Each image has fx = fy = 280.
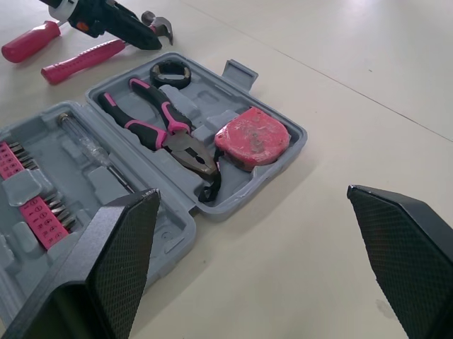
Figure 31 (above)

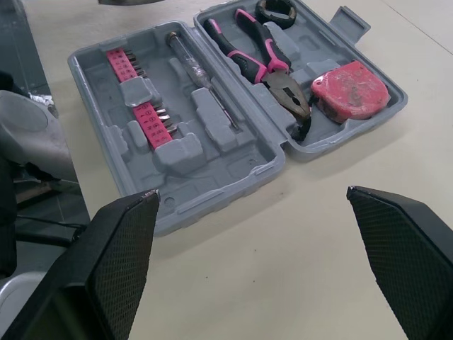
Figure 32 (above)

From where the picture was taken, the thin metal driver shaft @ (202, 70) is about 26.1 cm away.
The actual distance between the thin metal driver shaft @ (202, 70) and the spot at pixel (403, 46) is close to 23.5 cm.
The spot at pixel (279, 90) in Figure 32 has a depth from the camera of 24.7 cm.
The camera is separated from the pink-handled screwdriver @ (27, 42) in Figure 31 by 35.0 cm.
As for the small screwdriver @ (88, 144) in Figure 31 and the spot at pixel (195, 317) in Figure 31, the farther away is the small screwdriver @ (88, 144) in Figure 31.
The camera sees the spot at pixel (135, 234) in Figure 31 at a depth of 7.9 cm.
